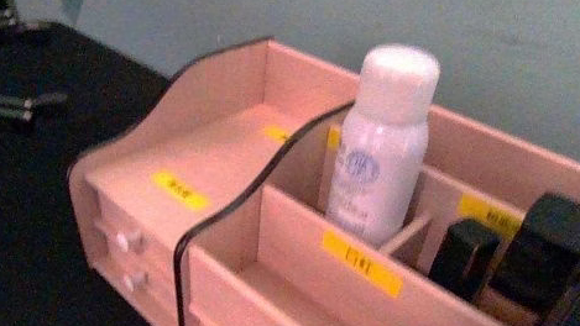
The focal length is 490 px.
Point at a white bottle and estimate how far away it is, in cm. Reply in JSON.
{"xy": [383, 129], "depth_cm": 22.9}
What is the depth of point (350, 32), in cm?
43.7
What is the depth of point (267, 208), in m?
0.290
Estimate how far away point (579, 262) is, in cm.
19.6
